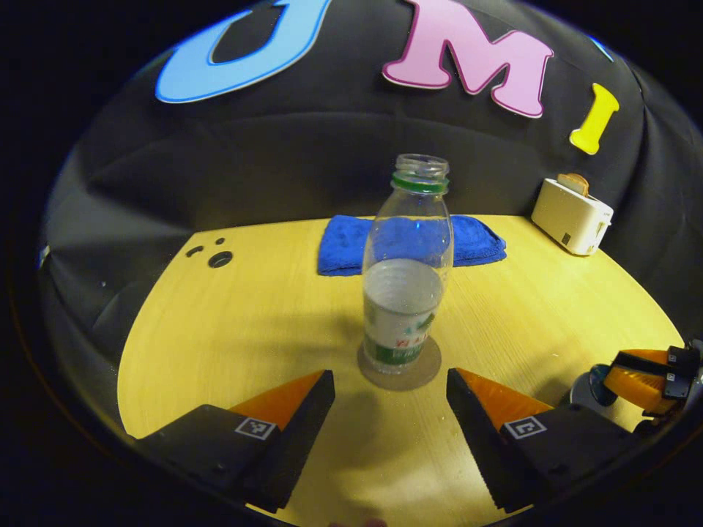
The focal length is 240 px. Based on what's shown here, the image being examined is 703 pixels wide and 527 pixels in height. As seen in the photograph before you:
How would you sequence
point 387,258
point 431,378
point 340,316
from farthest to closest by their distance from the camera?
point 340,316, point 431,378, point 387,258

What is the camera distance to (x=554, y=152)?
1.161 ft

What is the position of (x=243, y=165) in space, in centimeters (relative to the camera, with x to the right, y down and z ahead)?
(-21.3, -21.1, 37.8)

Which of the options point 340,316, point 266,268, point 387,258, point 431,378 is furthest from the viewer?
point 266,268

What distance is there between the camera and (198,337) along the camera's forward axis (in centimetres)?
27.8

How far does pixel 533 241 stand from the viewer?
0.451 meters

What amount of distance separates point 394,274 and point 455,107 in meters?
0.417

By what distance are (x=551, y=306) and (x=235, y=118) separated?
0.667 metres

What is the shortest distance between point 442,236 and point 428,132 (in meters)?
0.367

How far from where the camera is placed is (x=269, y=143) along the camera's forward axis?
1.163 feet

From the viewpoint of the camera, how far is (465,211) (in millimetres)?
525

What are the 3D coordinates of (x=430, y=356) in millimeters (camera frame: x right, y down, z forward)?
(90, 126, 246)

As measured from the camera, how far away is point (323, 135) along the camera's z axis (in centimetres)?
35.6

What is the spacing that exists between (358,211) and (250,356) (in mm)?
387

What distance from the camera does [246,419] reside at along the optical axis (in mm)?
73

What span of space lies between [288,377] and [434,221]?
24.3 centimetres

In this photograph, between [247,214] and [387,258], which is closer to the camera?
[387,258]

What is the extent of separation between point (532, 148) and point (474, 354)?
1.711 ft

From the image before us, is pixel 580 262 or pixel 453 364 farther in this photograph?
pixel 580 262

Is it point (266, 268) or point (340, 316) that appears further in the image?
point (266, 268)

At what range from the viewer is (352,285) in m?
0.356

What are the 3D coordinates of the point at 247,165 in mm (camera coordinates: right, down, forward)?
(-204, -209, 382)

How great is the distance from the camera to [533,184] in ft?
1.480
